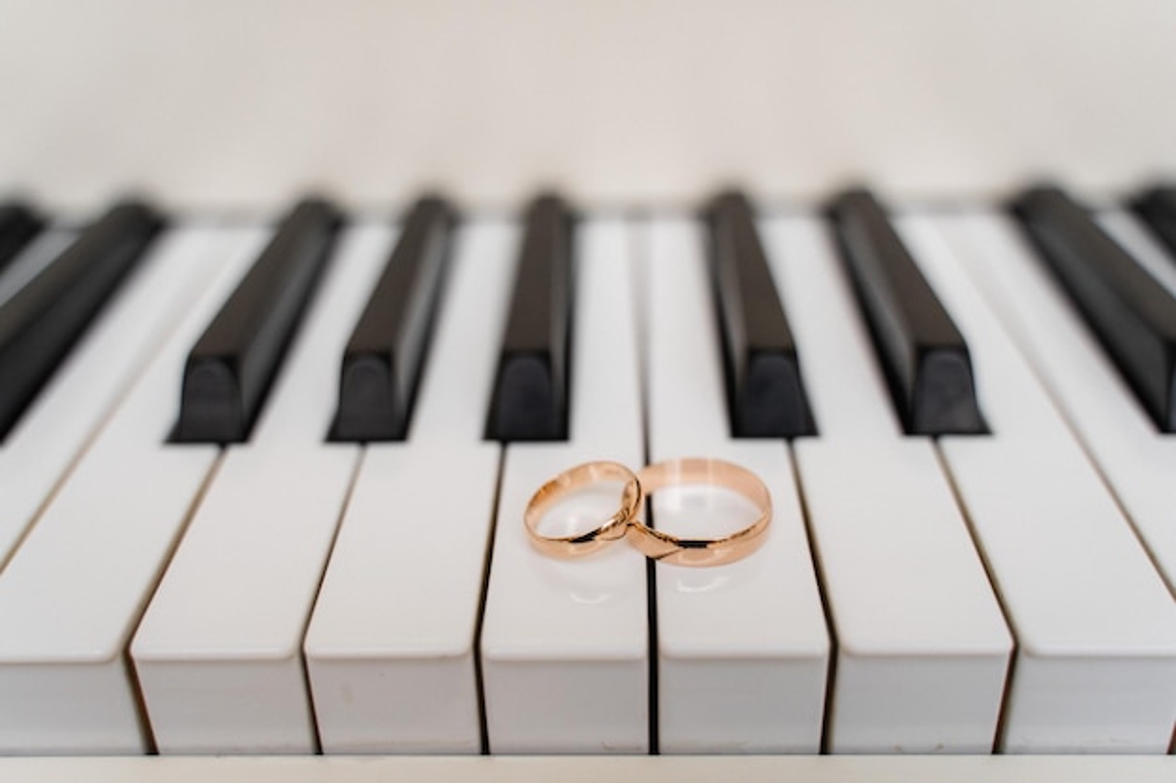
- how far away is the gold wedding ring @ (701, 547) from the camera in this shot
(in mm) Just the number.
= 279
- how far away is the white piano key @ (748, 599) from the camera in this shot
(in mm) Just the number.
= 273
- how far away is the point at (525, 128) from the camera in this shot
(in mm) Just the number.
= 380
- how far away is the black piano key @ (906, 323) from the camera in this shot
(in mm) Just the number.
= 321
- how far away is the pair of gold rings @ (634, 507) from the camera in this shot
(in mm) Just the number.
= 285
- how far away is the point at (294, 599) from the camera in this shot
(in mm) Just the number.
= 277
